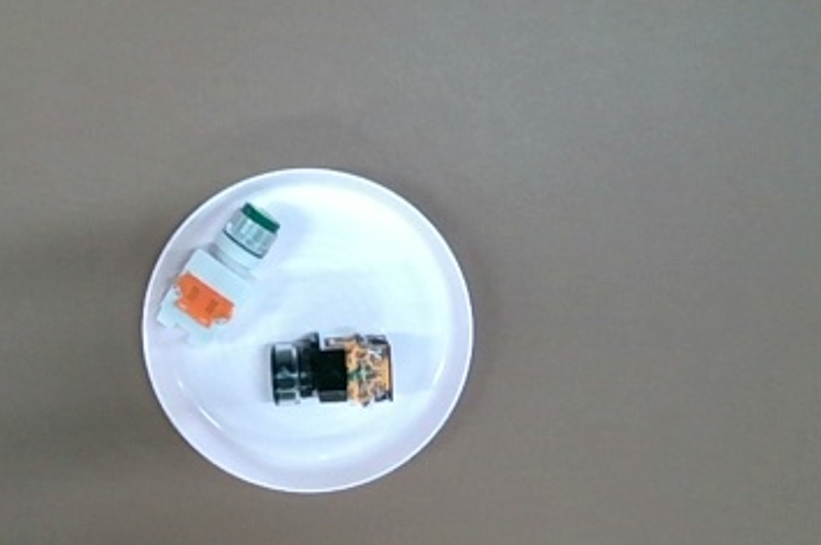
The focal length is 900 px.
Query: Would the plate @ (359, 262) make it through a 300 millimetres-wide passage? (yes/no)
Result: Yes.
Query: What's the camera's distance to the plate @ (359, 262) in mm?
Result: 509 millimetres.
